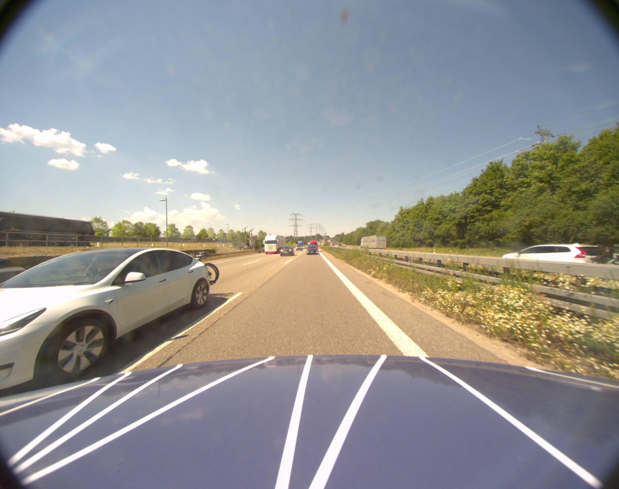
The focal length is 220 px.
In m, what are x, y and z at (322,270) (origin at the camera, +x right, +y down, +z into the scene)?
(0.72, 1.51, 13.92)

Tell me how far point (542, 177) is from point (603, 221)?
12.4 m

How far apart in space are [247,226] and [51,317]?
165 ft

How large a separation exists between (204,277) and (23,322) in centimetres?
345

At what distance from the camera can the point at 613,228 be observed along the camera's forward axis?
753 inches

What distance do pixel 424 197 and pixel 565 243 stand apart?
125 ft

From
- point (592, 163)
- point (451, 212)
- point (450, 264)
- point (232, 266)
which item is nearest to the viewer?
point (450, 264)

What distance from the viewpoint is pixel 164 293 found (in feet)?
14.0

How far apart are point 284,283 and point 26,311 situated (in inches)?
295

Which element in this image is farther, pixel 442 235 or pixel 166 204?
pixel 442 235

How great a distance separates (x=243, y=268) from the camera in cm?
1676

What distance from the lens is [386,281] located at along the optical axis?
880 centimetres

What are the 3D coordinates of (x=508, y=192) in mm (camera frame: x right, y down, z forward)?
(33808, -9253, 37177)

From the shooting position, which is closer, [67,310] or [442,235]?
[67,310]

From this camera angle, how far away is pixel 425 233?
5086 centimetres

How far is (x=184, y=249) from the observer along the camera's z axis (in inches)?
1134

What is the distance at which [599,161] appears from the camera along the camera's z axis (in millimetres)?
24497

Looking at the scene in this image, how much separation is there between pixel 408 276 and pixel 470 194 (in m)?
40.0

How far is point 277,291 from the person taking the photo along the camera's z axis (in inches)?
314

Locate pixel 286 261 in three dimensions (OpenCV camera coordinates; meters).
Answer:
(-2.47, 1.51, 22.42)

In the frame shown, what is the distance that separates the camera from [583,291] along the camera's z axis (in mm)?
3406

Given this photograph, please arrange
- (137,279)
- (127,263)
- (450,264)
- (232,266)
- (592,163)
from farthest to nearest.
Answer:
1. (592,163)
2. (232,266)
3. (450,264)
4. (137,279)
5. (127,263)
